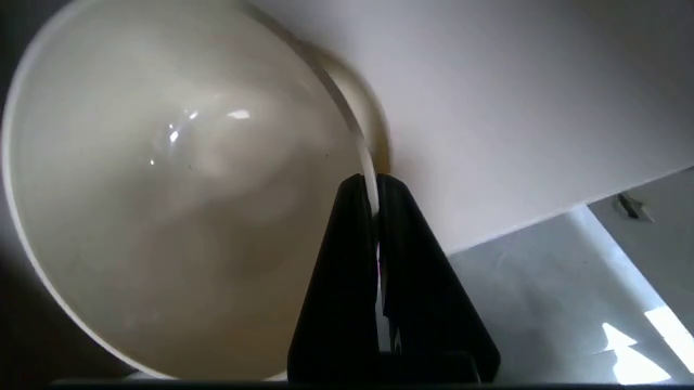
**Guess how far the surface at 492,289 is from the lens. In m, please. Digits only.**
0.567

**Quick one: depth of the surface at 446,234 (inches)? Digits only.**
7.8

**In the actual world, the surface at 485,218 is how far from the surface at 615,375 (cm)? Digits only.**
54.0

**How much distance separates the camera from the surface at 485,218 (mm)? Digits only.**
190

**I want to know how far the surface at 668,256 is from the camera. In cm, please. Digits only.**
31.7

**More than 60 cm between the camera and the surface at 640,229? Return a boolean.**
false

